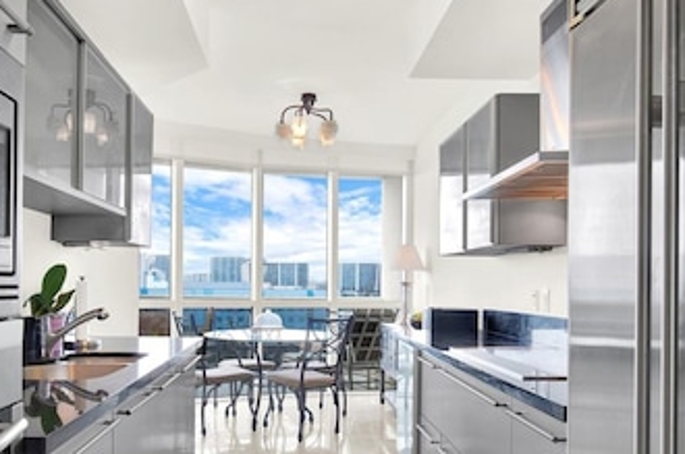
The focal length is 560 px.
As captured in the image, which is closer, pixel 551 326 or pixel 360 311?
pixel 551 326

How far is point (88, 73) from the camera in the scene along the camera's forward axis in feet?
7.76

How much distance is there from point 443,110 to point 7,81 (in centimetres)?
466

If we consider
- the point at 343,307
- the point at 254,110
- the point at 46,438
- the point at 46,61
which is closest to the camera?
the point at 46,438

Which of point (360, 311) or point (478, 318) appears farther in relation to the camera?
point (360, 311)

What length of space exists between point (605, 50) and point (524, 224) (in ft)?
6.06

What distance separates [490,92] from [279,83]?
1643 millimetres

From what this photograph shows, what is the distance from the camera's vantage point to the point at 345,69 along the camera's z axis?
440 centimetres

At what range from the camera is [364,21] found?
11.8ft

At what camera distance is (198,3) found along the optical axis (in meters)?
3.03

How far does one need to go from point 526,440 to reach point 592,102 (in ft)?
3.35

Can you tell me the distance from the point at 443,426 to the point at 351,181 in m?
4.26

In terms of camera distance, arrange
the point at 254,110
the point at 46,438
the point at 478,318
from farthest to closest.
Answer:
the point at 254,110 → the point at 478,318 → the point at 46,438

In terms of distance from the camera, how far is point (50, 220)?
2876mm

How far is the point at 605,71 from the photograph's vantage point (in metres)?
1.21

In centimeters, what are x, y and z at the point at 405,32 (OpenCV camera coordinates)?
(38, -121, 374)

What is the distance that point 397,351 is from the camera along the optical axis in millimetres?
3836

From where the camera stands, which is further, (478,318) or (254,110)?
(254,110)

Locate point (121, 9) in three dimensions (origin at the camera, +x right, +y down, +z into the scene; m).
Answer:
(-1.00, -0.96, 2.56)

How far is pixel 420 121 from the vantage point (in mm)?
5782

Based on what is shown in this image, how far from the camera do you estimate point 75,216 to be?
2884 mm

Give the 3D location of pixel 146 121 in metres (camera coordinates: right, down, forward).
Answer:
(-1.15, -0.60, 3.28)

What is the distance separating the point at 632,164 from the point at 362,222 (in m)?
5.52
